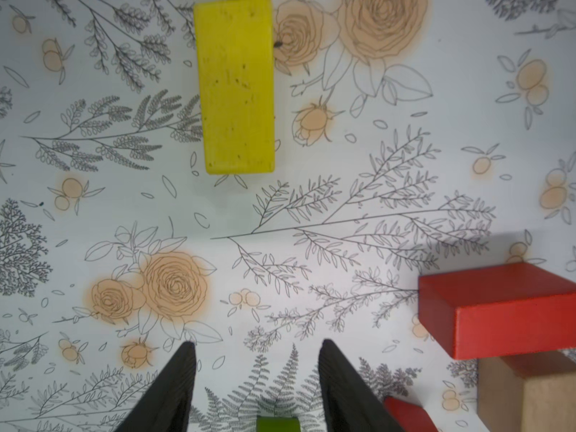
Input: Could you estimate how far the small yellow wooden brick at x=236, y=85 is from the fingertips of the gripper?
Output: 9.8 cm
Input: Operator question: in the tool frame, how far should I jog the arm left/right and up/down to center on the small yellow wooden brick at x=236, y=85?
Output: left: 0.7 cm, then up: 8.7 cm
